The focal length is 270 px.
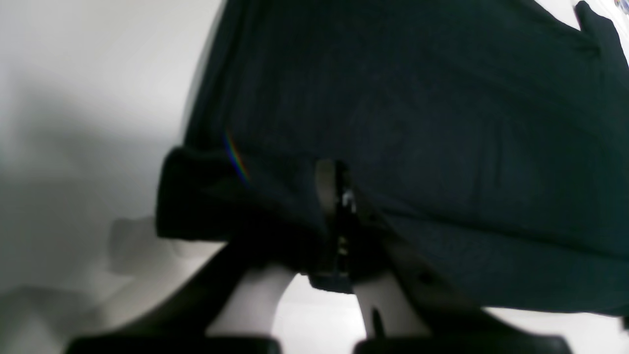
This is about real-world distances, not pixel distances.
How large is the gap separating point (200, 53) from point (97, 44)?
60mm

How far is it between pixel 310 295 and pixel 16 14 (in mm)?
248

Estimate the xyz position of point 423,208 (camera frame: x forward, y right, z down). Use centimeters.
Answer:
(18.8, 7.3, 2.0)

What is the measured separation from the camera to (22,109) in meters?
0.148

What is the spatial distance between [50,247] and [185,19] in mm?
160

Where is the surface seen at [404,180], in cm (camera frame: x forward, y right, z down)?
(18.6, 5.9, 0.1)

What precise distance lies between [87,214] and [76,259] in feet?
0.082

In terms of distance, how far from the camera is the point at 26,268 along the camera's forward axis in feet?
0.452

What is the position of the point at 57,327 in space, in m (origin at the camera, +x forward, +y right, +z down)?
(0.137, -0.138, 0.078)

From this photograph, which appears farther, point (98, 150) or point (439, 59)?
point (439, 59)

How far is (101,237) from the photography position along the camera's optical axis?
0.490 feet

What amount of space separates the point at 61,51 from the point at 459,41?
0.951 feet

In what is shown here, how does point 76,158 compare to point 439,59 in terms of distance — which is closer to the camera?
point 76,158

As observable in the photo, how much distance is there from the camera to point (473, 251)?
191mm

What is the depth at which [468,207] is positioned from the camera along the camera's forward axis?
7.82 inches

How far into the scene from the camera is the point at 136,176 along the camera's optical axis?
0.158 m

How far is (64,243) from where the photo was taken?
0.144m

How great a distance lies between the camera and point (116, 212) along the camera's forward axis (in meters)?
0.153

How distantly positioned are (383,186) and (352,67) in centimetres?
8.8

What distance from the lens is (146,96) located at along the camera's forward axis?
0.546ft

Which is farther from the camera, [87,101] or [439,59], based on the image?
[439,59]
